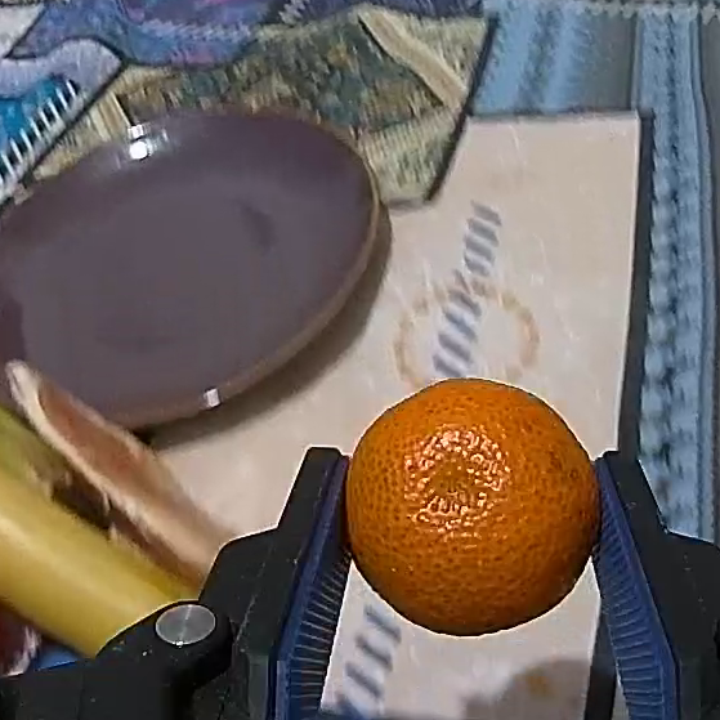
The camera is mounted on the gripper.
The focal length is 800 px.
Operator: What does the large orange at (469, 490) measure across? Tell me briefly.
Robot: It's about 3.6cm across.
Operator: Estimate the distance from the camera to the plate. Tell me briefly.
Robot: 33.1cm.
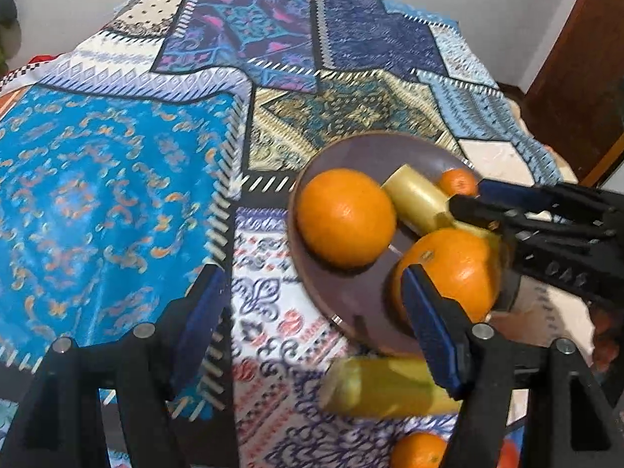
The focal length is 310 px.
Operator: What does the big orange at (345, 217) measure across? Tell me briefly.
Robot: It's about 6.1cm across.
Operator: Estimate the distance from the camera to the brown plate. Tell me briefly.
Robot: 18.3cm.
